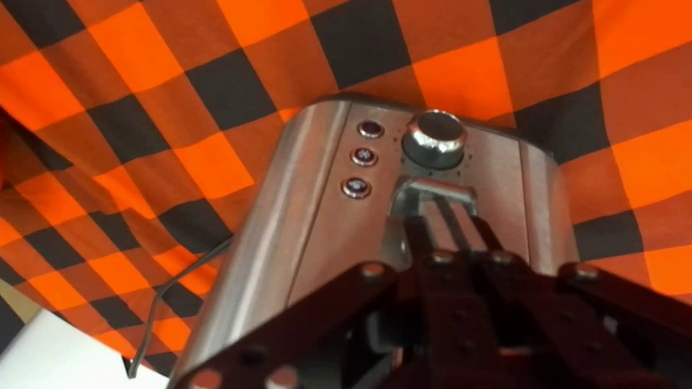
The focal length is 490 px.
in camera coordinates (x forward, y right, z down), what is the position of the round knob? use m.
(0.207, 0.036, -0.018)
What would the coordinates of the metal lever be in the camera's reference frame (x forward, y right, z down), in m?
(0.185, 0.034, 0.003)
